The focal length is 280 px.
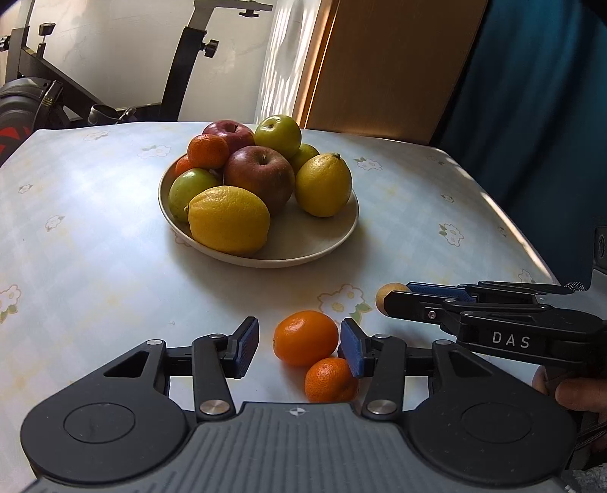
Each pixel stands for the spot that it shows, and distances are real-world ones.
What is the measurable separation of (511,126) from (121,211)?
2.287 feet

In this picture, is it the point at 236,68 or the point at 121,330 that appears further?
the point at 236,68

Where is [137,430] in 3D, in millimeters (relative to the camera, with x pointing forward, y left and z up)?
(47, 36, -39)

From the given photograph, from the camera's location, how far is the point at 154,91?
81.6 centimetres

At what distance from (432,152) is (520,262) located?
307 millimetres

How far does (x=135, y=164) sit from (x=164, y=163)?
40 millimetres

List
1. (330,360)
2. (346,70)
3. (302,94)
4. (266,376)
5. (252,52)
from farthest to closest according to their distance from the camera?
1. (252,52)
2. (302,94)
3. (346,70)
4. (266,376)
5. (330,360)

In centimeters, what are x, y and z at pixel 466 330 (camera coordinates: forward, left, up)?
(12.4, -8.6, -3.8)

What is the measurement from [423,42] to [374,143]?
24.1 centimetres

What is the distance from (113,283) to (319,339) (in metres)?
0.165

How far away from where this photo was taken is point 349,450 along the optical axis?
4.7 centimetres

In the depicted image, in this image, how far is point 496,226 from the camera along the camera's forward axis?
38.7 centimetres

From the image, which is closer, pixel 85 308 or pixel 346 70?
pixel 85 308

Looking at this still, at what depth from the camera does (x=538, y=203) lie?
1.340ft

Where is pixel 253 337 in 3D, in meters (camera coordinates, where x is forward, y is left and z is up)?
(0.130, 0.021, -0.038)

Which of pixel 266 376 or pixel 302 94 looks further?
pixel 302 94

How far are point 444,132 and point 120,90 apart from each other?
1077 millimetres

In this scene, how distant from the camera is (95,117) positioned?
0.448 m

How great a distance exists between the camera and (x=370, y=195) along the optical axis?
1.138 feet

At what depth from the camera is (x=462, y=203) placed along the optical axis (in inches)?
15.84

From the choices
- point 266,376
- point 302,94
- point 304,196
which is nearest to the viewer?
point 266,376

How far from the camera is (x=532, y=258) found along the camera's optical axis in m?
0.359

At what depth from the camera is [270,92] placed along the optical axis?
0.755 m
